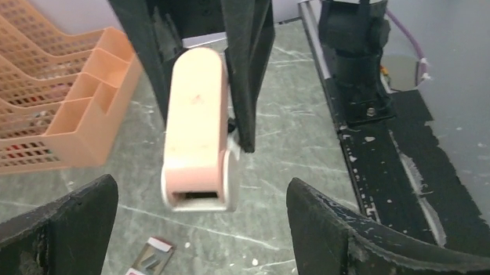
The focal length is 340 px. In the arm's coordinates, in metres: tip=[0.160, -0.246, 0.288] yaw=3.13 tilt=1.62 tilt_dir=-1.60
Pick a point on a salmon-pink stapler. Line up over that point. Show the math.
Salmon-pink stapler: pixel (200, 165)
Going straight down, the gripper lands at: (200, 184)
Gap right in the picture ≈ 0.008 m
Gap up in the picture ≈ -0.008 m, ignoring height (the point only appears above the landing spot because of the viewpoint)
Picture right, in the arm's axes = (cos(yaw), sin(yaw)) = (cos(3.13), sin(3.13)) = (-1.000, 0.012)
Picture up, in the arm's axes = (-sin(yaw), cos(yaw)) = (-0.012, -1.000)
Move = gap right × picture right + gap up × picture up = 0.008 × (-1.000, 0.012) + (-0.008) × (-0.012, -1.000) = (-0.008, 0.008) m
Goal = tip + move = (0.160, -0.246) + (-0.008, 0.008) = (0.152, -0.238) m
Length of the move = √((-0.008)² + 0.008²) = 0.011 m
Already lined up (within 0.02 m)? 0.011 < 0.02, so yes
